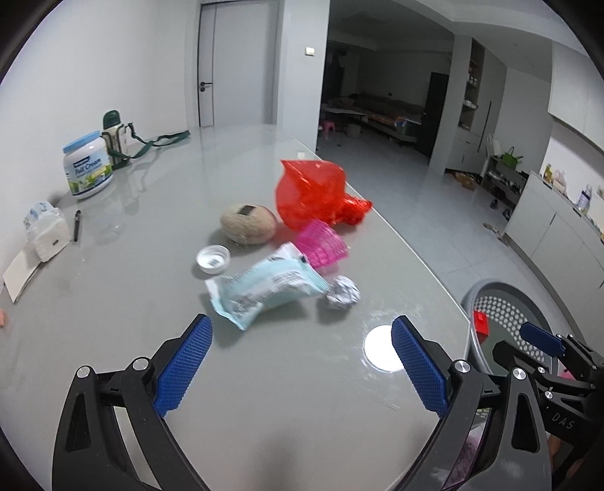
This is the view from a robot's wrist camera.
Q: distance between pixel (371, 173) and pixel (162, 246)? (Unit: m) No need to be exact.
2.61 metres

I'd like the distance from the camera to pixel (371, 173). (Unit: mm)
2515 millimetres

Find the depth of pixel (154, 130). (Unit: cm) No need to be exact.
142 centimetres

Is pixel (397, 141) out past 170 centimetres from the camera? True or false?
true

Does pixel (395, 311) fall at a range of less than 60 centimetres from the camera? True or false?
true

